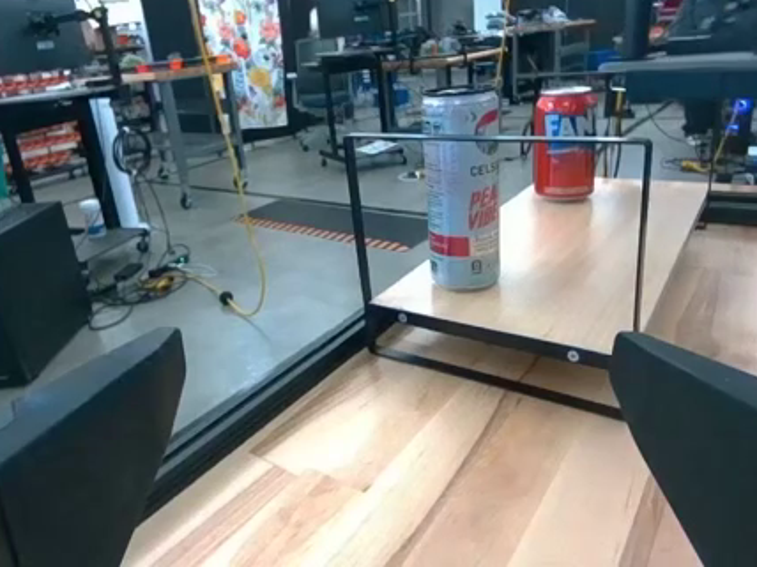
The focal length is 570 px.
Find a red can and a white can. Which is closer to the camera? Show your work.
Red can: at (565, 106), depth ≈ 62.5 cm
White can: at (458, 108), depth ≈ 40.9 cm
Depths: 40.9 < 62.5
Closer to the camera: white can
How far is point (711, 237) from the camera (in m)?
0.622
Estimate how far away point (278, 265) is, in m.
3.119
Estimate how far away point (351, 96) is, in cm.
557.8
